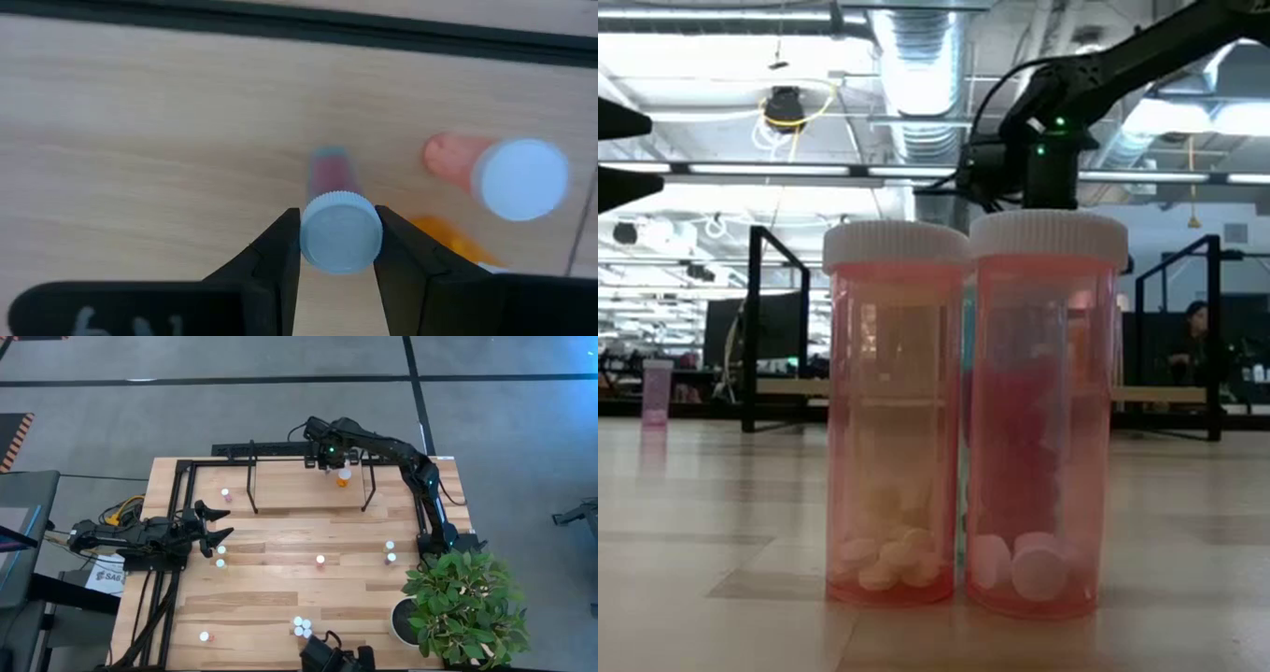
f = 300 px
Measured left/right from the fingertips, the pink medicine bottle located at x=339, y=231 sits 0.2 cm right.
